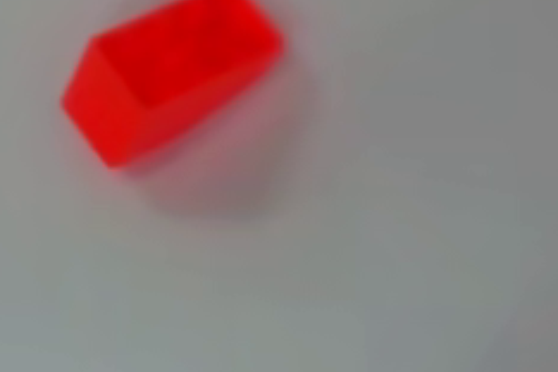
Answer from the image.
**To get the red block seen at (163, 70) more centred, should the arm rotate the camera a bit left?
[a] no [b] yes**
b

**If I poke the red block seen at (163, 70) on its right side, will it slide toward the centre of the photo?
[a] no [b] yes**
a

